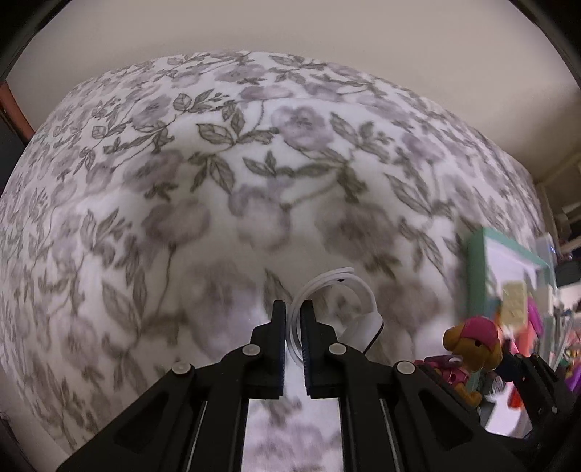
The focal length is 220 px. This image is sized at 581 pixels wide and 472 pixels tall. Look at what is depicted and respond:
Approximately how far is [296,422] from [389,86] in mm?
440

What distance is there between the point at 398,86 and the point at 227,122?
0.945 feet

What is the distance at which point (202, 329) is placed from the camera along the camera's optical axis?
0.483ft

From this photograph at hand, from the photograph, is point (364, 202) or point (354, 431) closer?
point (354, 431)

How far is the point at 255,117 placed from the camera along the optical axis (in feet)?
0.689

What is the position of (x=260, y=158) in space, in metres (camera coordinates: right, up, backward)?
(-0.027, 0.084, -0.193)

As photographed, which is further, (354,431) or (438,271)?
(438,271)

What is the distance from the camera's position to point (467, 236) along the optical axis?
190 millimetres

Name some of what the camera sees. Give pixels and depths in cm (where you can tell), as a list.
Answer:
- white smartwatch (364, 330)
- floral bedspread (218, 188): 18.1 cm

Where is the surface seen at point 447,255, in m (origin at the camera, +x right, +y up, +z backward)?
(0.156, -0.006, -0.181)

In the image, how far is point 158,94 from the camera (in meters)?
0.223

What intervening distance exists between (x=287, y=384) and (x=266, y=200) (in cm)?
14.5

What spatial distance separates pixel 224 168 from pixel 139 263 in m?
0.112

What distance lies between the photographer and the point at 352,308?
161 mm

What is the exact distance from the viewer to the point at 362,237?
17.8cm

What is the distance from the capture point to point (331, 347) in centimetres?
7.9

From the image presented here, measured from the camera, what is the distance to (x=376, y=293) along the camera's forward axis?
0.165 meters

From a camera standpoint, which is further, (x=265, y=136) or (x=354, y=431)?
(x=265, y=136)
